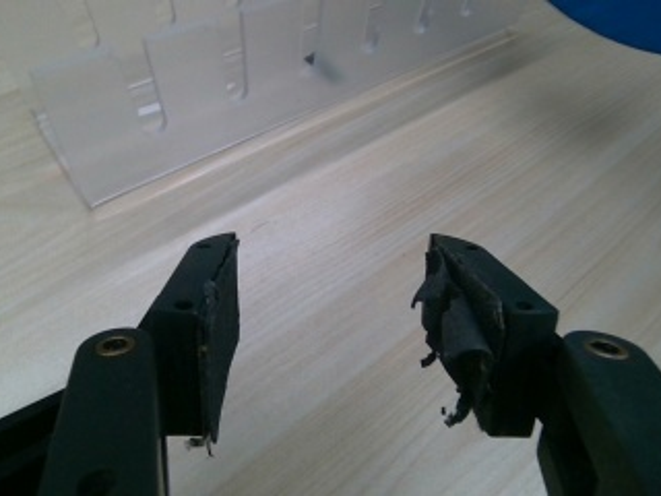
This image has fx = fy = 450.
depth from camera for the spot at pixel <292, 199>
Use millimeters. Approximately 204 millimeters
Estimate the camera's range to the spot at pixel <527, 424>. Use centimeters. Approximately 7.7 centimeters
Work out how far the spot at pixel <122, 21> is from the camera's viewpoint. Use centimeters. Approximately 19.7 centimeters
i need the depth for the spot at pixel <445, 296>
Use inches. Approximately 3.4 inches
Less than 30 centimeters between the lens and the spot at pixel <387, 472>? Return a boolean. True
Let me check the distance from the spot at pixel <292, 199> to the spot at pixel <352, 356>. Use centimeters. Approximately 7.7 centimeters
